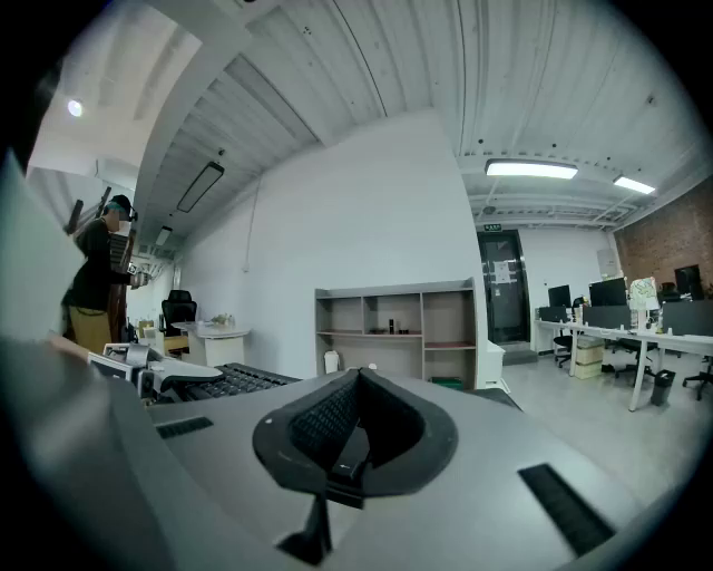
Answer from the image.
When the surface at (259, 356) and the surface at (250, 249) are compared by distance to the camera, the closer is the surface at (259, 356).
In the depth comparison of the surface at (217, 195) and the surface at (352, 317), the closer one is the surface at (352, 317).
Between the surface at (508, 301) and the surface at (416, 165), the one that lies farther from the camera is the surface at (508, 301).
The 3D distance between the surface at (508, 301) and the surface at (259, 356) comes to 3.82 m.
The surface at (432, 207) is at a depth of 0.93 m.
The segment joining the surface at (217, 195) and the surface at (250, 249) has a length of 1.65 m.
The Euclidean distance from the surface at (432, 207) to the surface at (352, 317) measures 0.85 m.
